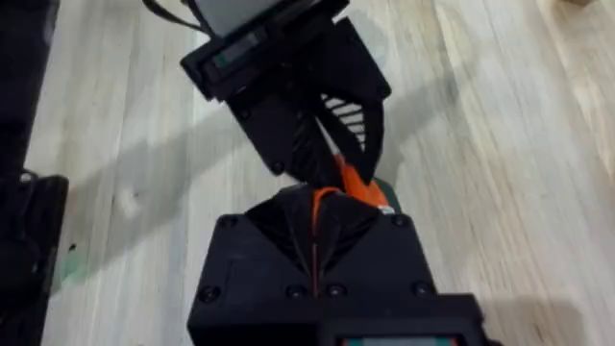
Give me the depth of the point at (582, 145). 0.289 m.
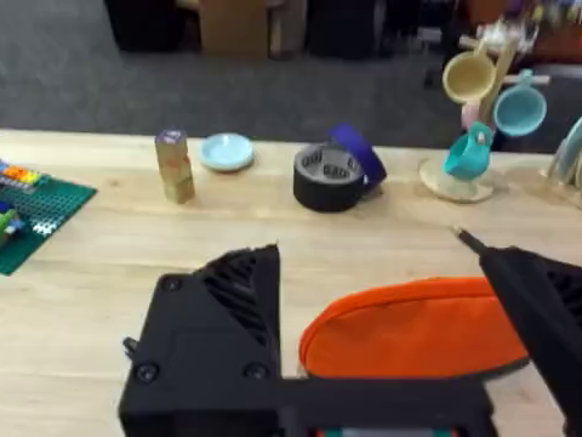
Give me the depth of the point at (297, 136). 2.338 m.
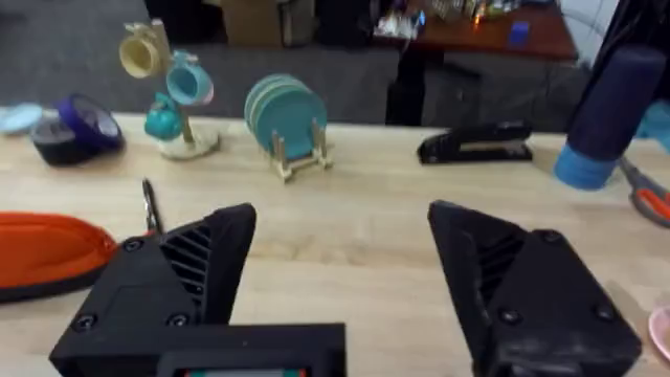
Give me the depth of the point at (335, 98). 2.519 m.
